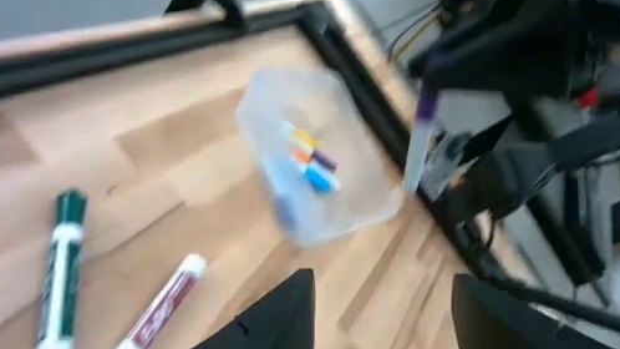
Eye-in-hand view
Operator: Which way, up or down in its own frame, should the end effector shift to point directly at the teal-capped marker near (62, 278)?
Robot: Down
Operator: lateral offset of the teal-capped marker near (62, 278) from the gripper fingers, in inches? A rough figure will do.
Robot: Left: 8 inches
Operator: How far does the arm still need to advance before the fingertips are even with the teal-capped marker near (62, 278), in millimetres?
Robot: About 131 millimetres
